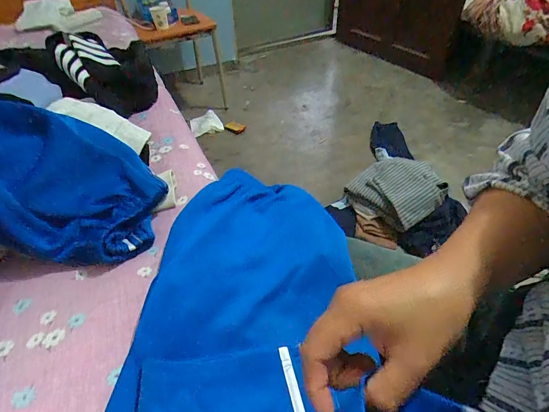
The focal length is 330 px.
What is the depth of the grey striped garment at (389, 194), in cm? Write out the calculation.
Edges: (360, 214), (425, 163)
Actual size ≈ 30.7 cm
Size in pixels = √((425 - 360)² + (214 - 163)²) = 83 px
Depth = focal length · actual size / size in pixels = 330 · 30.7 / 83 = 122.1 cm
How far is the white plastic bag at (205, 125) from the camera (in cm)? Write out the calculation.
Edges: (193, 135), (220, 119)
Actual size ≈ 15.9 cm
Size in pixels = √((220 - 193)² + (135 - 119)²) = 31 px
Depth = focal length · actual size / size in pixels = 330 · 15.9 / 31 = 169.3 cm
